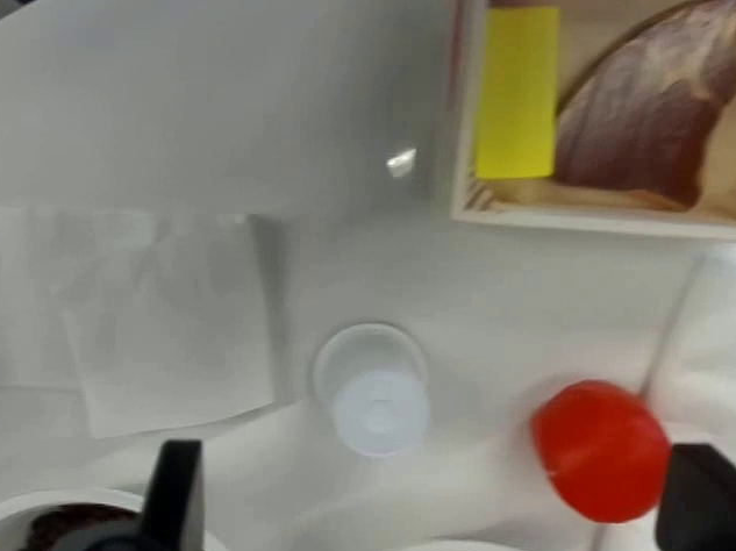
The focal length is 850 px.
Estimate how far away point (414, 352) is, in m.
0.372
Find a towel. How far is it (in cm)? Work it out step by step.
Pixel: (171, 326)
Opposite edges: (110, 208), (114, 437)
Size in pixels = sqrt((114 - 110)^2 + (437 - 208)^2) = 229 px
True size: about 10.4 cm
Distance = focal length * true size / size in pixels = 850 * 10.4 / 229 = 38.6 cm
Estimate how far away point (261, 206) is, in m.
0.361
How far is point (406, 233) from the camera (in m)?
0.361
